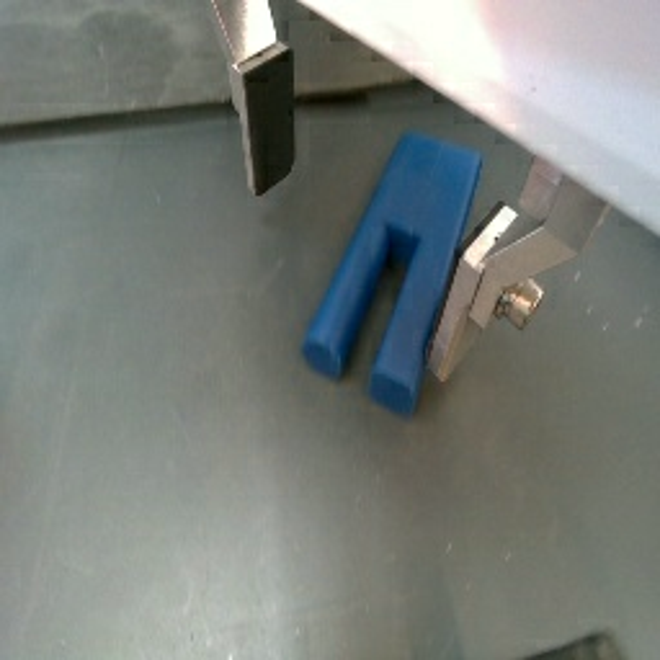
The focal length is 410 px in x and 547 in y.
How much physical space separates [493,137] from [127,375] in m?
0.192

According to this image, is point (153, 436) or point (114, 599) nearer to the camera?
point (114, 599)

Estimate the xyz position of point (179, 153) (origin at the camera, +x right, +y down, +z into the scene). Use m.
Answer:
(-0.073, -0.069, 0.205)

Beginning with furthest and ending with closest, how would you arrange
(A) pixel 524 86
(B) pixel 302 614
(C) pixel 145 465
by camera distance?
(C) pixel 145 465 > (B) pixel 302 614 > (A) pixel 524 86

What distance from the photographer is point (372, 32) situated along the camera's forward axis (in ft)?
0.277

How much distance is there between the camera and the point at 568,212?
0.084 metres

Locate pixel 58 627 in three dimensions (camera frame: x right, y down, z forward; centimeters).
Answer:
(-6.9, 5.8, 10.5)

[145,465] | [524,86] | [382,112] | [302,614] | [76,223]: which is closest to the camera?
[524,86]

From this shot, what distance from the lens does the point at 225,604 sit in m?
0.107

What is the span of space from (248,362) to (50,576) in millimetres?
73

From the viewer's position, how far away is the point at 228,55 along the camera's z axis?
140 millimetres

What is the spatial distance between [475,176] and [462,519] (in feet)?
0.351

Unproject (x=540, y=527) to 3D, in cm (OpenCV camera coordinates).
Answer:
(6.3, 4.2, 11.6)

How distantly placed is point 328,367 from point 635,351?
4.38 inches

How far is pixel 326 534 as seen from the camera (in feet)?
0.379

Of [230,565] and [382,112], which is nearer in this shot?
[230,565]

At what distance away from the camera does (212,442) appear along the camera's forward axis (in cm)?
13.0

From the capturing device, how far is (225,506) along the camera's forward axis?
12.0cm

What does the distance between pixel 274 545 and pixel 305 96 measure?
17.6 cm

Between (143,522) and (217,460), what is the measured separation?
0.025 metres

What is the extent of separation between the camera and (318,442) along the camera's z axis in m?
0.129

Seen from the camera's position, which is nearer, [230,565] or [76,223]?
[230,565]

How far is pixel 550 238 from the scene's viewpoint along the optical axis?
8.8 centimetres
